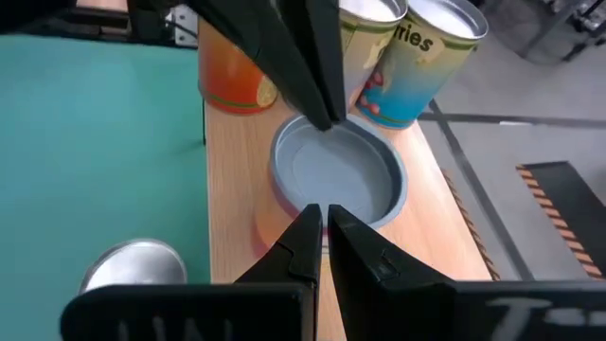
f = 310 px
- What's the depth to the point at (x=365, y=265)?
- In camera coordinates, the point at (x=365, y=265) has a depth of 65 mm.
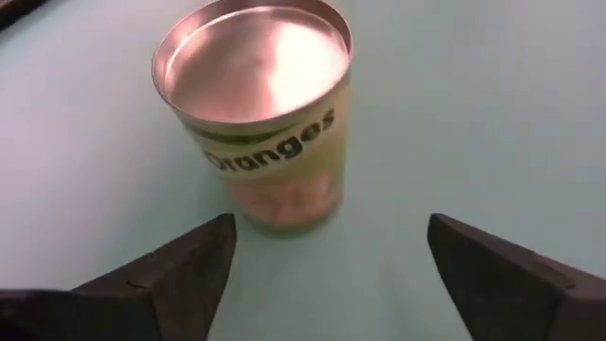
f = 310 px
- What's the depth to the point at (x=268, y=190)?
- In camera coordinates, the point at (x=268, y=190) has a depth of 124 mm.
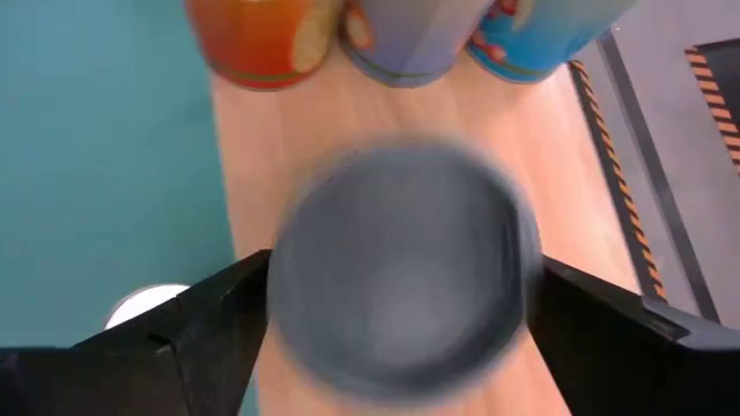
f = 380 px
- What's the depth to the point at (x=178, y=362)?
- In camera coordinates, the point at (x=178, y=362) has a depth of 61 mm.
